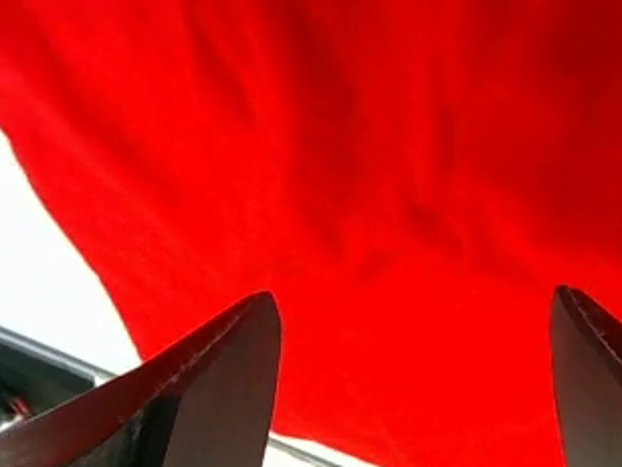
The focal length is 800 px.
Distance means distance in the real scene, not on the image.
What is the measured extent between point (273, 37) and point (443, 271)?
0.265 feet

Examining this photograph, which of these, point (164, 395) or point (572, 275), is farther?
point (572, 275)

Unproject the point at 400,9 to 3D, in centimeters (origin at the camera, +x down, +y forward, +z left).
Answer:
(-4.7, 16.6, -1.9)

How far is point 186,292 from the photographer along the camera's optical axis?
30.7cm

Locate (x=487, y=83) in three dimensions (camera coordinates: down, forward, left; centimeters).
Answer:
(-3.2, 16.9, -3.8)

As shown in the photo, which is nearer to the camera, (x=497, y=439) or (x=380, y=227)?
(x=380, y=227)

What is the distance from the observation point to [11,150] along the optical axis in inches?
11.94

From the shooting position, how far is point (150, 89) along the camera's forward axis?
0.752 ft

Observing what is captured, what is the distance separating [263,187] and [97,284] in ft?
0.473

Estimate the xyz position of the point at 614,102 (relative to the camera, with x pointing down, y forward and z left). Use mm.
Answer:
(-27, 155, -62)

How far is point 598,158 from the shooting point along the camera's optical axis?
0.547 ft

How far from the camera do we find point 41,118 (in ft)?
0.876

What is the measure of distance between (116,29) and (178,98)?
24mm

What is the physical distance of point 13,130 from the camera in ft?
0.925

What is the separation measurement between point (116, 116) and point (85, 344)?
19.4 centimetres

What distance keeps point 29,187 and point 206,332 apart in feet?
0.705

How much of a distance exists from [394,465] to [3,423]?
26.9 cm

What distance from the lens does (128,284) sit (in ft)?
1.068

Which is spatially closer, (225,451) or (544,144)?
(225,451)

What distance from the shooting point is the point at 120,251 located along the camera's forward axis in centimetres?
31.0

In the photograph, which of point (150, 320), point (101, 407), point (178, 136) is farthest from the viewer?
point (150, 320)

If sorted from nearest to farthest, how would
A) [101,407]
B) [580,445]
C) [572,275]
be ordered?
[101,407] < [580,445] < [572,275]

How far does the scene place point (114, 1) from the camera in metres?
0.209
